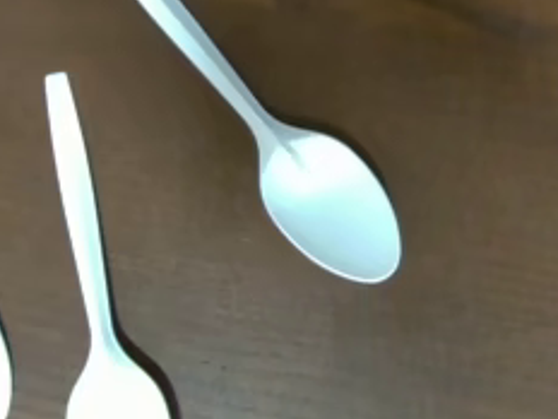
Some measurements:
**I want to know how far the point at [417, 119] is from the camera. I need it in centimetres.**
About 28.6 centimetres

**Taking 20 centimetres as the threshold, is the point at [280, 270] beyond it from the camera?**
Yes

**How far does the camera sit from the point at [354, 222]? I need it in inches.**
About 10.9 inches

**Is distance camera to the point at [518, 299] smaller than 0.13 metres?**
No

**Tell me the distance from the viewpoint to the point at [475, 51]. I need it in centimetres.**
About 28.8 centimetres

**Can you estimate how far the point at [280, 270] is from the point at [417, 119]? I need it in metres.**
About 0.074 metres

